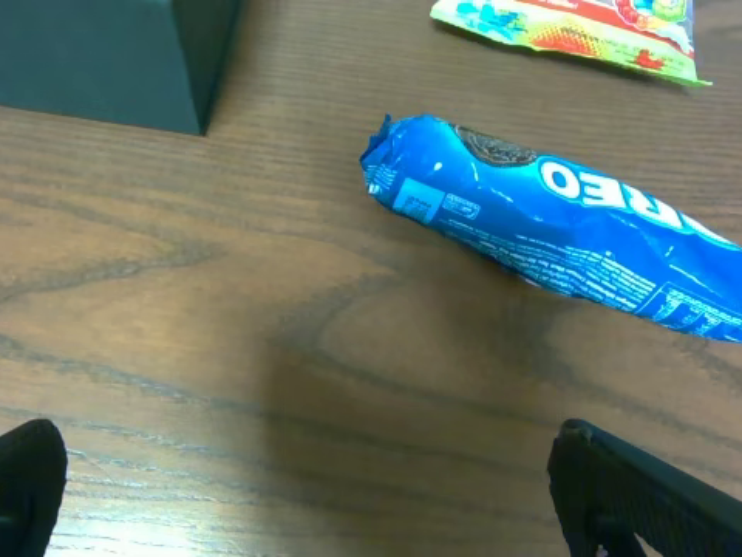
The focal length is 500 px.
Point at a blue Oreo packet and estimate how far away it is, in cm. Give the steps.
Location: (582, 232)
Edge pixels: (566, 294), (609, 177)
Apparent size = √((609 − 566)² + (294 − 177)²) = 125 px
Real size ≈ 5.0 cm
Distance from the camera = focal length × real size ÷ apparent size = 500 × 5.0 ÷ 125 = 20.0 cm
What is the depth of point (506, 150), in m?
0.201
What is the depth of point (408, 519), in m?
0.186
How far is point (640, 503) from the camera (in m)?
0.071
